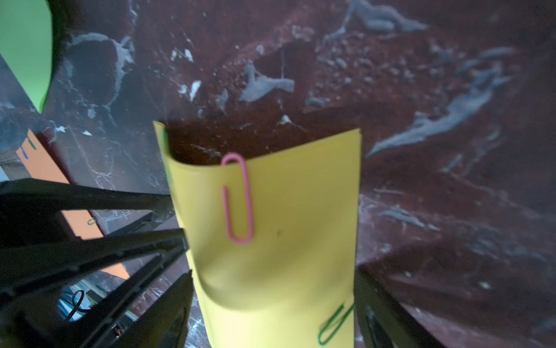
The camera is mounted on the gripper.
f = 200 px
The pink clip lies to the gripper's left.
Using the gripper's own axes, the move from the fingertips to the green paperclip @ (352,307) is 4.2 cm to the right, 1.9 cm down and 0.1 cm forward.
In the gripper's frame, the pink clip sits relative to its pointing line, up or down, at 4.9 cm up.
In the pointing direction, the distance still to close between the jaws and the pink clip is 3.2 cm.
